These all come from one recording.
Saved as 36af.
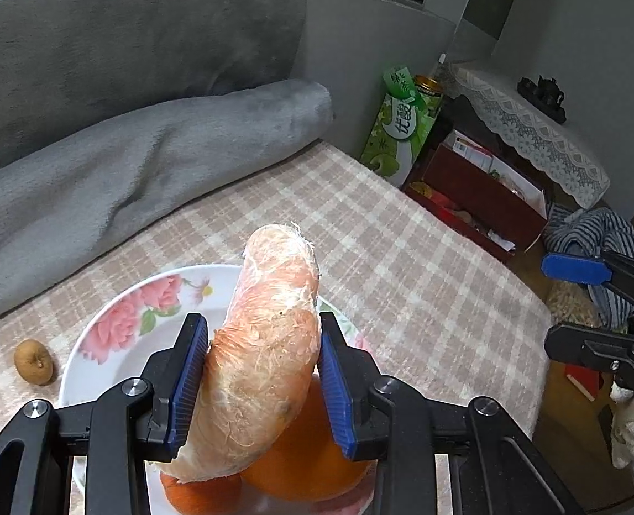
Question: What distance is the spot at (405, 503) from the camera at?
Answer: 49 mm

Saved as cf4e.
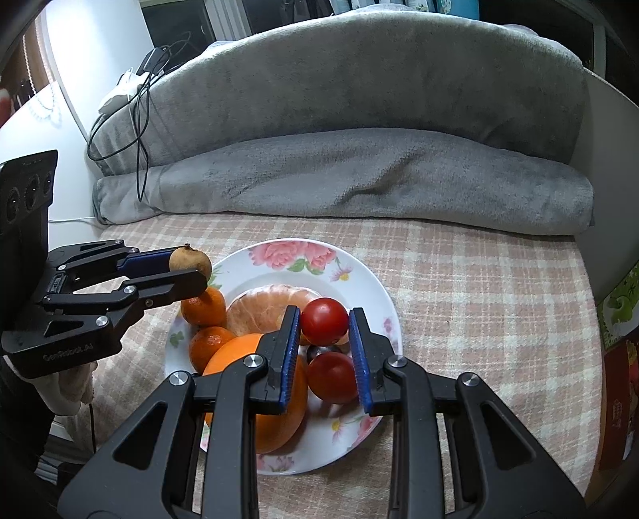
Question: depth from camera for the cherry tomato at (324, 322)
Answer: 113 mm

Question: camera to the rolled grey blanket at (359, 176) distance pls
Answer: 228 mm

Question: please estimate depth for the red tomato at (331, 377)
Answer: 120 mm

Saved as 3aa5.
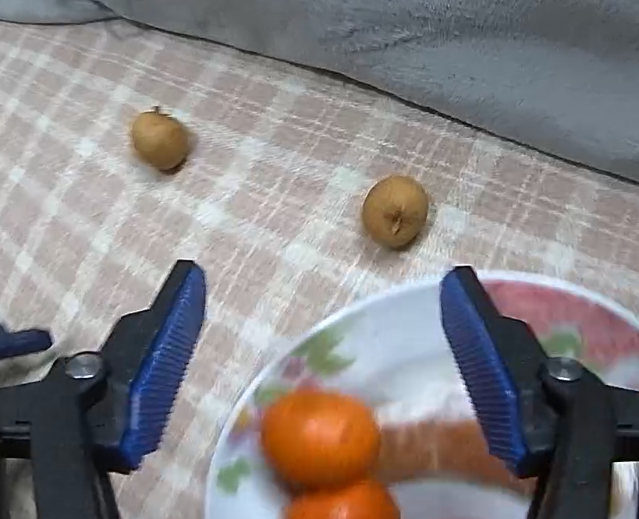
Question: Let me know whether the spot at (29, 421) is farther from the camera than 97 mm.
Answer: no

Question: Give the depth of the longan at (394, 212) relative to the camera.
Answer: 177 mm

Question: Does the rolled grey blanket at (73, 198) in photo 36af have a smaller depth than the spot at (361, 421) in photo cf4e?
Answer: no

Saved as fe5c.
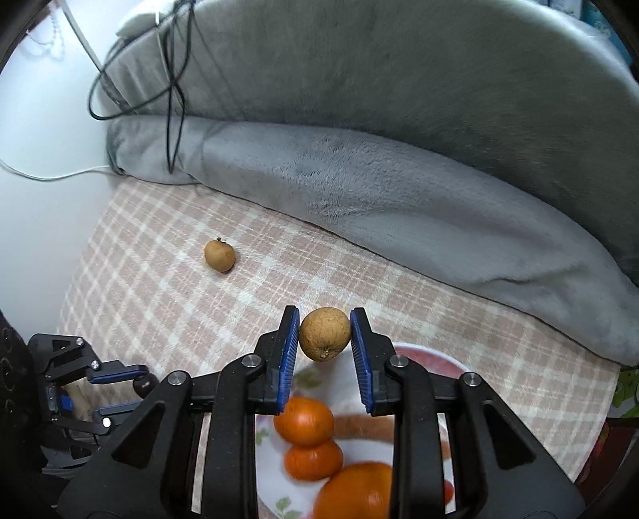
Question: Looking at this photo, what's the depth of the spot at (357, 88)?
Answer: 134 mm

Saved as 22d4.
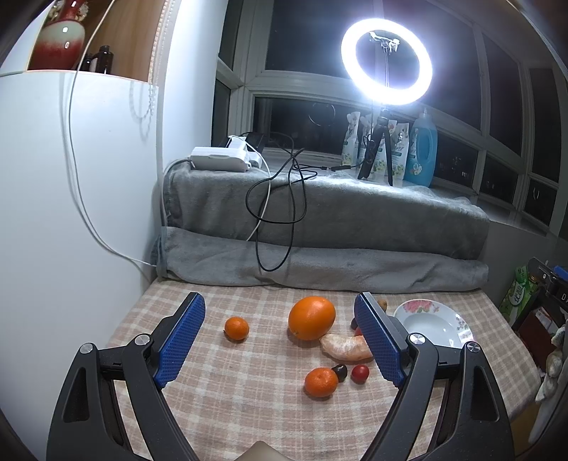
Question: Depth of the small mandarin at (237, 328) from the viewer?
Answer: 288 mm

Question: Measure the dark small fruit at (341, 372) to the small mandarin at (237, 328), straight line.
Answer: 157 mm

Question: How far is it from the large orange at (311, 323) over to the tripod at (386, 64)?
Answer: 621 mm

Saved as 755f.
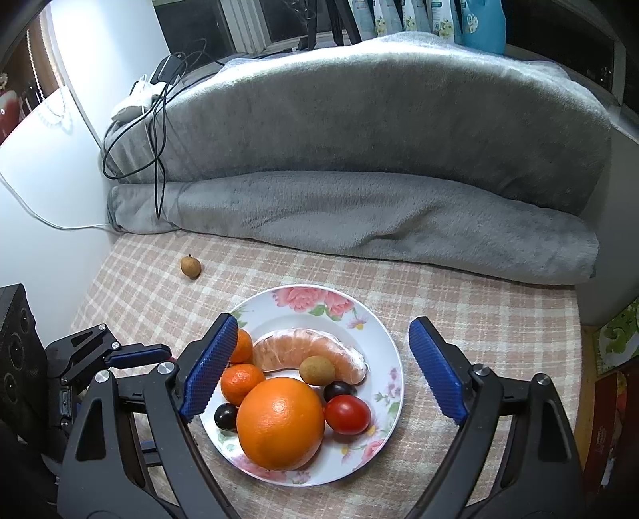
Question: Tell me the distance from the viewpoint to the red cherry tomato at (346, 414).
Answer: 139 mm

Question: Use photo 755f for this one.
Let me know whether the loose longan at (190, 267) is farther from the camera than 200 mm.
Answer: yes

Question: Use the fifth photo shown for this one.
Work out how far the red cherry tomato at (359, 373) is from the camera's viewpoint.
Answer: 232 mm

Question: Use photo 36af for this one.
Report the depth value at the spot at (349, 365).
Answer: 94 mm

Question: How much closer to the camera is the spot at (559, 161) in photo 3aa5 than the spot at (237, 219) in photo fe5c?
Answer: 57 mm

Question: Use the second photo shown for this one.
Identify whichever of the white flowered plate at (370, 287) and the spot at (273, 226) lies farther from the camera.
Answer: the spot at (273, 226)

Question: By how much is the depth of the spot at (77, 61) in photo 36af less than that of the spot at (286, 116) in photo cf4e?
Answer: 82 mm

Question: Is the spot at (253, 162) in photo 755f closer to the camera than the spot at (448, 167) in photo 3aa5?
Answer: no

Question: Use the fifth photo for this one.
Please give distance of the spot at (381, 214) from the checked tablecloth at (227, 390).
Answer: 404 mm

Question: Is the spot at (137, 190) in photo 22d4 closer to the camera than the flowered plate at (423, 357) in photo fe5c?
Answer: no

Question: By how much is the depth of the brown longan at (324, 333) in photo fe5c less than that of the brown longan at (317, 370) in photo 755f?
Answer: 57 mm

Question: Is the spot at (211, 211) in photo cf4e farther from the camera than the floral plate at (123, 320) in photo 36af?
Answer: yes

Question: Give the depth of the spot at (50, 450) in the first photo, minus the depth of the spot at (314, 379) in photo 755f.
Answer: -114 mm

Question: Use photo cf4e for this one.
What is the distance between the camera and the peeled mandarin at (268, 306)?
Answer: 176 mm

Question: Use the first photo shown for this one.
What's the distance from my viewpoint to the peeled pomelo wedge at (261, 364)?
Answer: 98 mm

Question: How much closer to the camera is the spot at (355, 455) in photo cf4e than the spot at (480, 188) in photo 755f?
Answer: 89 mm

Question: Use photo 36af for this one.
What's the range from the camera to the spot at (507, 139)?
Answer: 937 mm

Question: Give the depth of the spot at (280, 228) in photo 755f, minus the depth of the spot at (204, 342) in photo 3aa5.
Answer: 79 mm

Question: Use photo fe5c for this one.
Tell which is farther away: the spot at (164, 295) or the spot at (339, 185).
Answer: the spot at (164, 295)

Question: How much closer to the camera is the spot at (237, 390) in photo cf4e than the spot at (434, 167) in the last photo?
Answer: 151 mm

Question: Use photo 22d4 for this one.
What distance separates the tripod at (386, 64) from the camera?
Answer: 384 mm

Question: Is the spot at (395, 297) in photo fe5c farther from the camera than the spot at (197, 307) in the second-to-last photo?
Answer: yes

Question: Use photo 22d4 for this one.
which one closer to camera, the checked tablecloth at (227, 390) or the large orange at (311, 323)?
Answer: the checked tablecloth

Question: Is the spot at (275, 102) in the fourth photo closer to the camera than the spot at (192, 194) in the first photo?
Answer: yes

